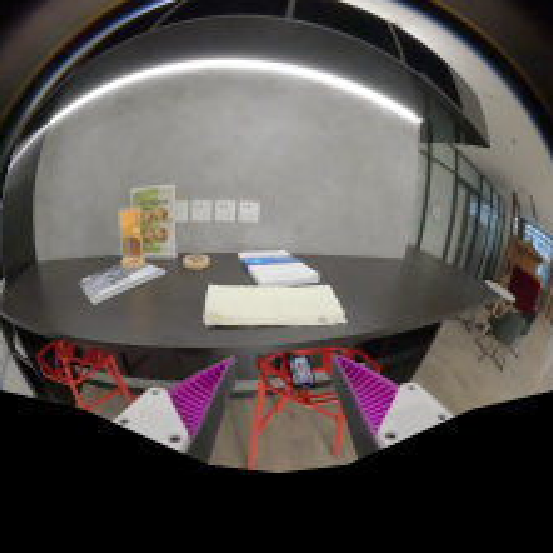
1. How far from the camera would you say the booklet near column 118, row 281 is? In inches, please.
23.1
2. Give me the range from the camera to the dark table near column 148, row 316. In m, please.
0.472
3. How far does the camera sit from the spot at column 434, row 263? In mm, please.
1193
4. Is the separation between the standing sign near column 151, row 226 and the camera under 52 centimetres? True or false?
False.
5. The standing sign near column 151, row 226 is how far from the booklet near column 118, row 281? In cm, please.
29.7
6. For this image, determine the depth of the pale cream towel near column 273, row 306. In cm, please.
55.5
